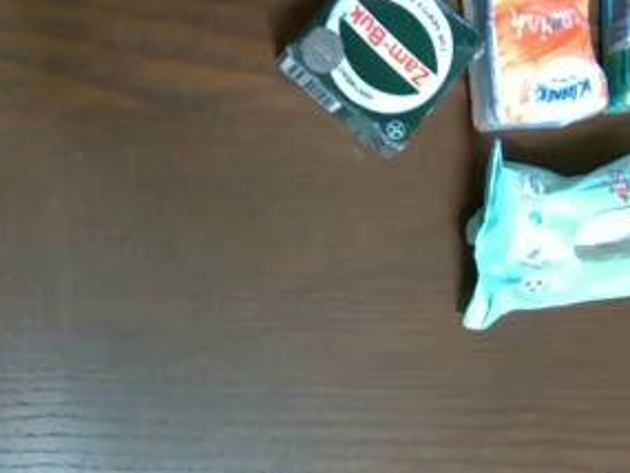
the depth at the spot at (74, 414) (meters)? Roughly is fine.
0.30m

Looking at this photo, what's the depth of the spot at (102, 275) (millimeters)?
299mm

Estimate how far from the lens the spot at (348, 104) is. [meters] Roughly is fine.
0.30m

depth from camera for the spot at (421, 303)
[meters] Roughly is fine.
0.34m

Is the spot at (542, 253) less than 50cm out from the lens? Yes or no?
yes

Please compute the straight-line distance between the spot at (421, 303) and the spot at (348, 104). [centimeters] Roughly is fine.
10cm

